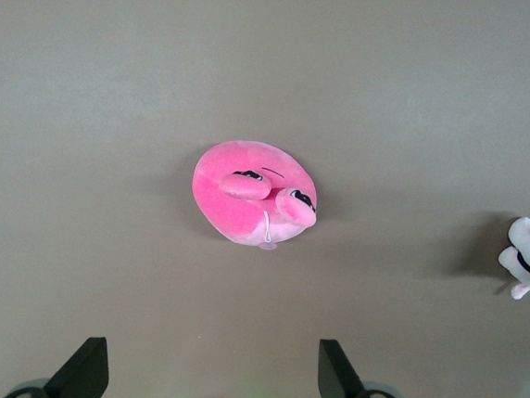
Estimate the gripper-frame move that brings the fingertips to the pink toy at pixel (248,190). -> It's 0.025 meters right, 0.081 meters up and 0.262 meters forward in the gripper's frame.
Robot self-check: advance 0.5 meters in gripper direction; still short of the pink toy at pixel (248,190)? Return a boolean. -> false
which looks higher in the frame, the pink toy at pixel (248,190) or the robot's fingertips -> In the frame, the pink toy at pixel (248,190) appears higher than the robot's fingertips.
